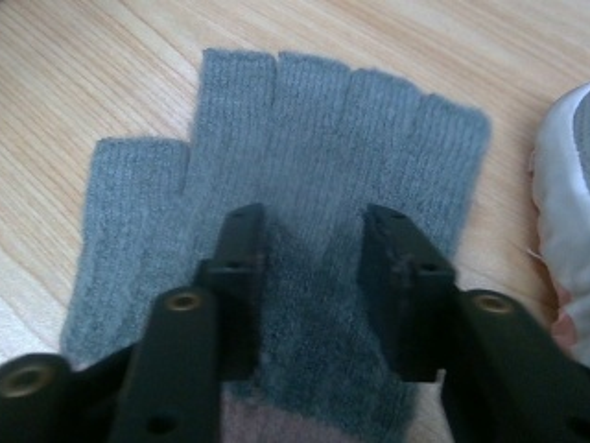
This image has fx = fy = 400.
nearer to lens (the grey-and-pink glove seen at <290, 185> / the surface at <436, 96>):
grey-and-pink glove seen at <290, 185>
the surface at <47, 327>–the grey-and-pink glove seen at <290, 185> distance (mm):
75
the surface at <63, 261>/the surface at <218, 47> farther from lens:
surface at <218, 47>
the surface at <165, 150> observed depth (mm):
103
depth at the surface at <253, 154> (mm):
102
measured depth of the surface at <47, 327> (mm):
103
